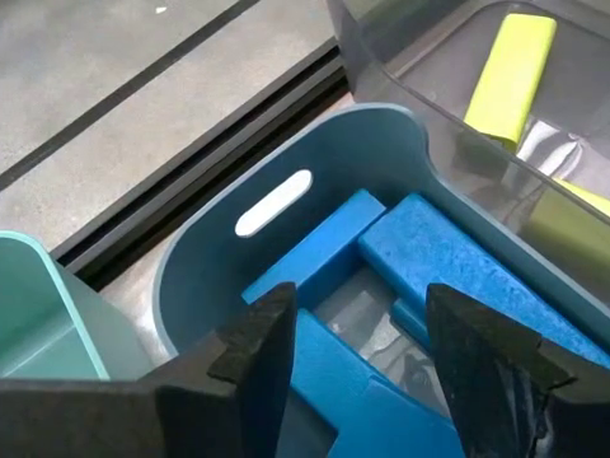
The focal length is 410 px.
**Question:** Now find how far the surface at (x=378, y=134) is from the blue bin near (x=206, y=242). I need it in cm.
**Answer:** ~7.1cm

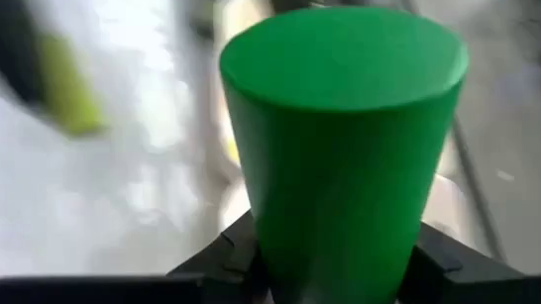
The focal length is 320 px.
**Question:** Now find how far the cylinder block near (x=342, y=148) is from the surface at (x=220, y=212). I need it in cm.
**Answer:** ~24.4cm

